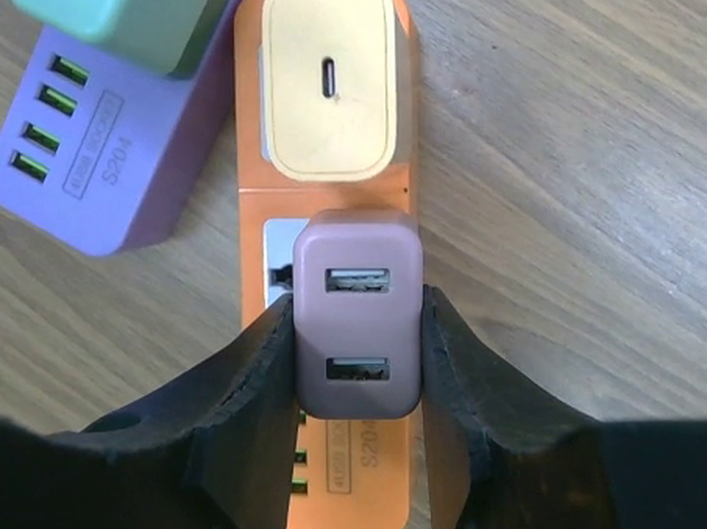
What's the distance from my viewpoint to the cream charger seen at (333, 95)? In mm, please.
It's 117 mm away.
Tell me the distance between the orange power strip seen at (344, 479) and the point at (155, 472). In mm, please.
About 121 mm, straight-line.
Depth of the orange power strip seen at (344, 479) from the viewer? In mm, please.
Approximately 170 mm.
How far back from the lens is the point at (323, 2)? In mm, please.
Approximately 114 mm.
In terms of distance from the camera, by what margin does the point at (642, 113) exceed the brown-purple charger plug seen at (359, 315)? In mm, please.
About 47 mm.
